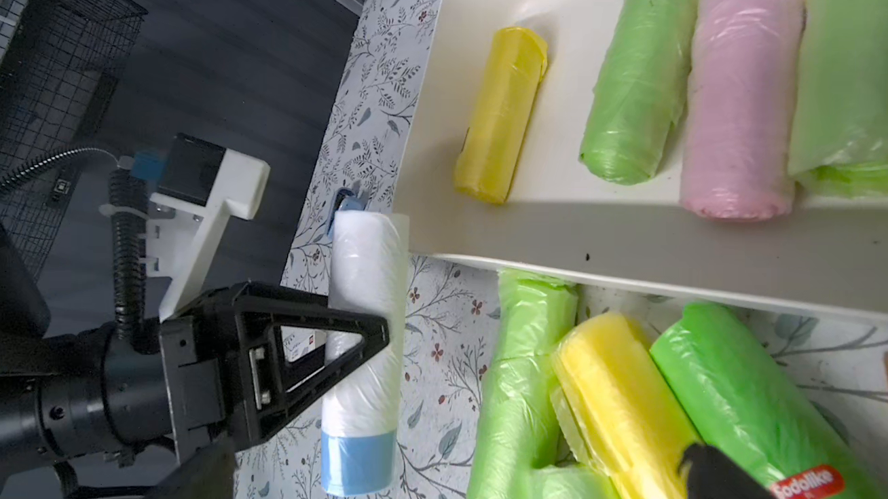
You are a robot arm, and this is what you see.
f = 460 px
<question>Horizontal alignment with the pink roll located at x=735, y=183 requires moving which way, left or right?</question>
<answer>Right</answer>
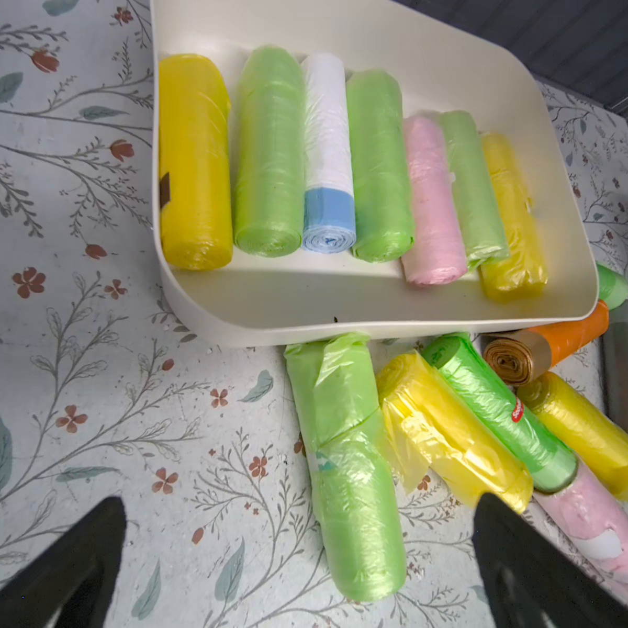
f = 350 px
<question>Horizontal alignment with the pale green trash-bag roll located at x=330, y=369 requires moving which way, left or right?</question>
<answer>Right</answer>
